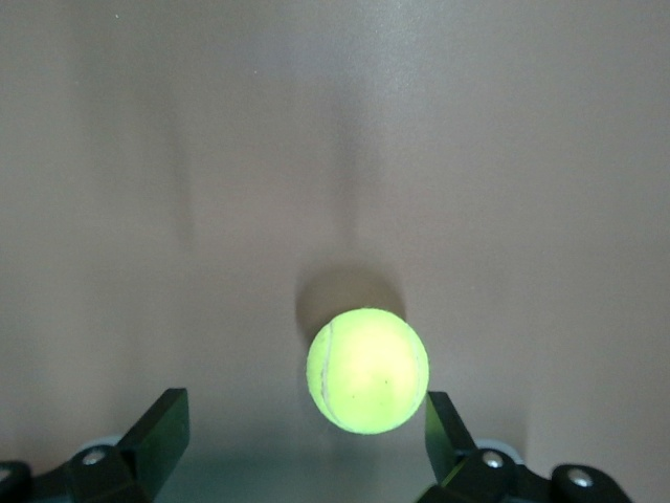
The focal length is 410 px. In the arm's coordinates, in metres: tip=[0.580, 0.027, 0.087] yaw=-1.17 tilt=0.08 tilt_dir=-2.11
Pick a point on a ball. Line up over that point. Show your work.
Ball: at (367, 370)
Going straight down, the gripper lands at: (311, 358)
Offset right in the image ≈ 0.026 m
Offset up in the image ≈ 0.000 m
Image right, in the arm's axes = (cos(yaw), sin(yaw)) = (cos(-1.17), sin(-1.17)) = (0.390, -0.921)
Image up, in the arm's axes = (-sin(yaw), cos(yaw)) = (0.921, 0.390)
Move = offset right * image right + offset up * image up = 0.026 * (0.390, -0.921) + 0.000 * (0.921, 0.390) = (0.010, -0.024) m
New position = tip + move = (0.580, 0.027) + (0.010, -0.024) = (0.590, 0.003) m
Distance to move = sqrt(0.010^2 + (-0.024)^2) = 0.026 m
Lined up to begin with (within 0.02 m)? 0.026 >= 0.02, so no
